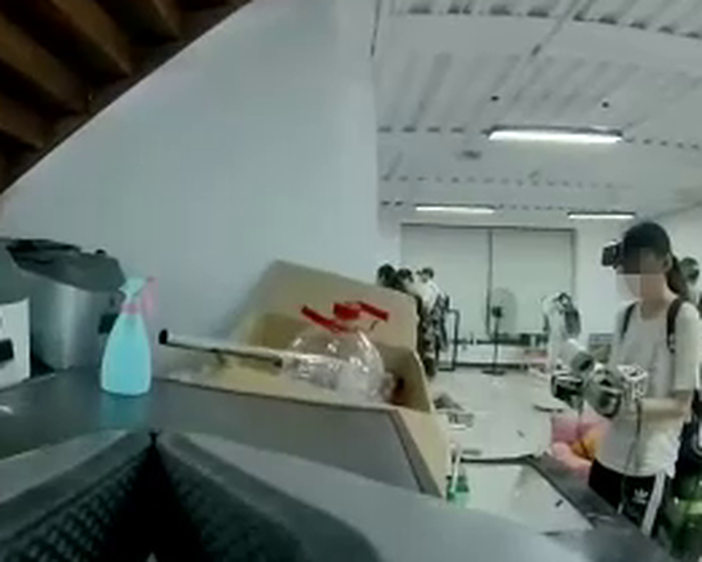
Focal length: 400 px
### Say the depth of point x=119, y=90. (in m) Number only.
1.49

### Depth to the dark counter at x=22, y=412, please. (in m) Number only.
0.39

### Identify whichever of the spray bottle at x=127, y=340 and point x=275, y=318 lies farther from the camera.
point x=275, y=318

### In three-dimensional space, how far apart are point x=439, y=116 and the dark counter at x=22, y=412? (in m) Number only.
4.20

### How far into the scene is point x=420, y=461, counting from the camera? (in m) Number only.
0.51

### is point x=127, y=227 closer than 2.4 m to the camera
yes

